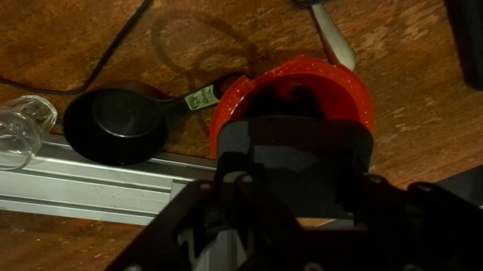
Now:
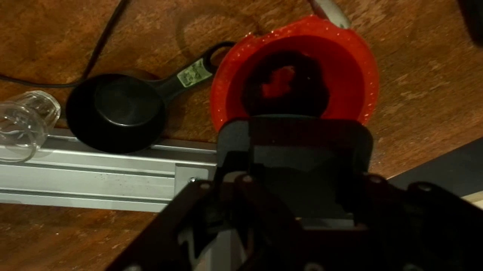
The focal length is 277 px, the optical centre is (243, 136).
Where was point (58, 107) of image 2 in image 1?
[55, 113]
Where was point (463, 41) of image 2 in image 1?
[457, 82]
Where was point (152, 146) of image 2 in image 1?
[149, 160]
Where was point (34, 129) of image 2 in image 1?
[28, 135]
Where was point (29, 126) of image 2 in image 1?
[24, 132]
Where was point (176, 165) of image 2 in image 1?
[172, 180]
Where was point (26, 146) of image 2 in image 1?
[19, 152]
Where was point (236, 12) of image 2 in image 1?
[246, 36]
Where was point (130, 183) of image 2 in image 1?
[123, 195]
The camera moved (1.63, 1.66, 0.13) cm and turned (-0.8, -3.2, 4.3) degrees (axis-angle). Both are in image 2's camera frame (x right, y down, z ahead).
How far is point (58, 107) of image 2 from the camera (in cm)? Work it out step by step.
In image 1: (55, 113)
Lens distortion: small
Without the rotation = (55, 113) rotated by (0.8, 3.2, -4.3) degrees = (75, 123)
Parallax in x = 75 - 58 = 17 px
Pixels from centre = 75 - 243 = -168 px
Depth = (focal length * move right - pixels from centre * move ahead) / parallax = (277 * 1.63 - (-168) * 0.13) / 17 = (451.51 - (-21.84)) / 17 = 473.35 / 17 = 27.8 cm
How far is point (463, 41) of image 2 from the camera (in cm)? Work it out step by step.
In image 1: (457, 82)
Lens distortion: small
Without the rotation = (457, 82) rotated by (0.8, 3.2, -4.3) degrees = (478, 58)
Parallax in y = 58 - 41 = 17 px
Pixels from centre = 58 - 136 = -78 px
Depth = (focal length * move down - pixels from centre * move ahead) / parallax = (277 * 1.66 - (-78) * 0.13) / 17 = (459.82 - (-10.14)) / 17 = 469.96 / 17 = 27.6 cm
